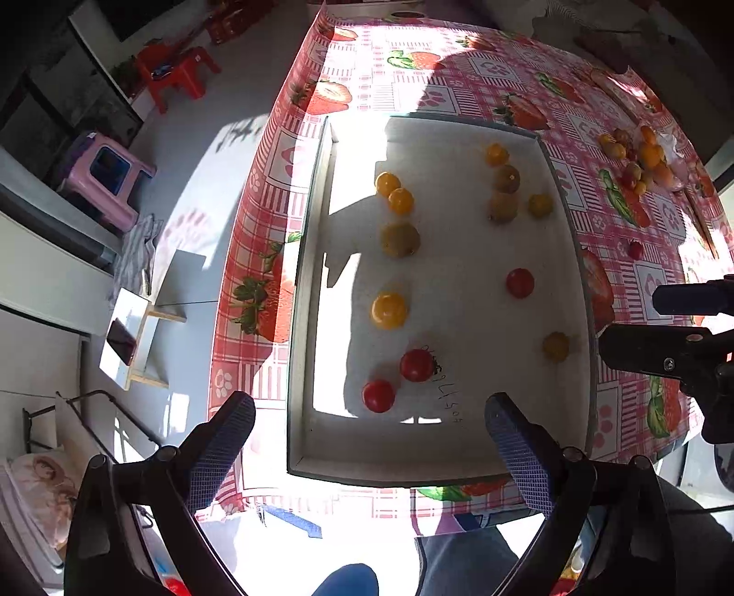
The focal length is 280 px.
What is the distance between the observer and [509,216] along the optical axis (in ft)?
0.644

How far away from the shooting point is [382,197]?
0.224 metres

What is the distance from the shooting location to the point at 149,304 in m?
0.632

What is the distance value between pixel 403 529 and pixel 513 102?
18.67 inches

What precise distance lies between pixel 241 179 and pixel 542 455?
116.1cm

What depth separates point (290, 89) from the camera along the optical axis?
23.0 cm

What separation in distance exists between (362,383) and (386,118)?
229 mm

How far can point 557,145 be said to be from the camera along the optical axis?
0.794 feet

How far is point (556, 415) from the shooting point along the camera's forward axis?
0.577ft

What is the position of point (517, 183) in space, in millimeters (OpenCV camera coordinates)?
(128, -113, 204)

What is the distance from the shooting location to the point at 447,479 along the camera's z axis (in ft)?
0.470

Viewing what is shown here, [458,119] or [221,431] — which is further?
[458,119]

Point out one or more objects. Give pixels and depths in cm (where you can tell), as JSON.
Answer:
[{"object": "pale grey floor", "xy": [206, 151], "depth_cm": 99.5}, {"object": "red plastic stool", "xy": [175, 73]}, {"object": "crumpled striped cloth", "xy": [136, 250], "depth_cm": 88.9}, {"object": "pink stool", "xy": [108, 176]}]

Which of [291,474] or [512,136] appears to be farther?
[512,136]

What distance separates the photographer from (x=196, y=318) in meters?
0.804

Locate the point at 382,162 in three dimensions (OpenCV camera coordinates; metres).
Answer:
(0.012, -0.138, 0.234)

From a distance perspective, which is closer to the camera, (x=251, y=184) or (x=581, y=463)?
(x=581, y=463)

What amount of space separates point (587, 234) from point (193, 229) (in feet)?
3.727
